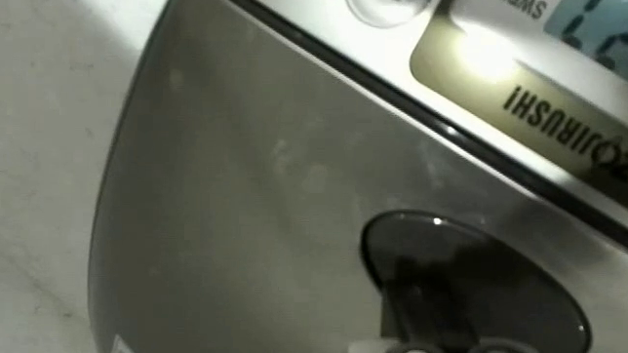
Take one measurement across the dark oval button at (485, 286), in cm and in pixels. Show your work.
Actual size ~ 5.8 cm
Edge pixels: (366, 227), (590, 338)
Apparent size = sqrt((590 - 366)**2 + (338 - 227)**2) = 250 px
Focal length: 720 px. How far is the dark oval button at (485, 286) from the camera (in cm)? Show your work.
Depth = focal length * actual size / apparent size = 720 * 5.8 / 250 = 16.7 cm
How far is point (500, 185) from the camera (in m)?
0.155
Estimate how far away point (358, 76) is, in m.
0.157
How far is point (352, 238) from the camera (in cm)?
17.5
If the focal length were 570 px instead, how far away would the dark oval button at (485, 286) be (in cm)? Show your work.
Depth = focal length * actual size / apparent size = 570 * 5.8 / 250 = 13.2 cm
